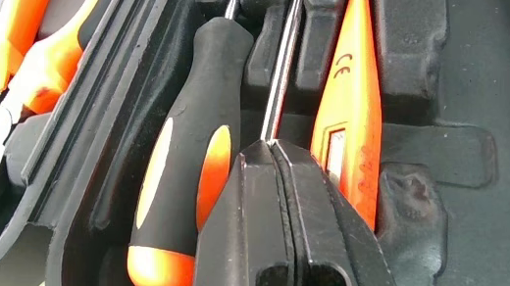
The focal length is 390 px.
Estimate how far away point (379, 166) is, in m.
0.096
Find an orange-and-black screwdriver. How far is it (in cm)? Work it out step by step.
Pixel: (348, 125)
Opposite edges: (324, 91), (380, 94)
Span in the image = √((380 - 324)² + (94 - 91)²) = 56 px
Real span ≈ 1.5 cm
Depth = focal length · real span / span in the image = 390 · 1.5 / 56 = 10.4 cm
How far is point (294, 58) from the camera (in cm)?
12.0
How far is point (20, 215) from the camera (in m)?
0.094
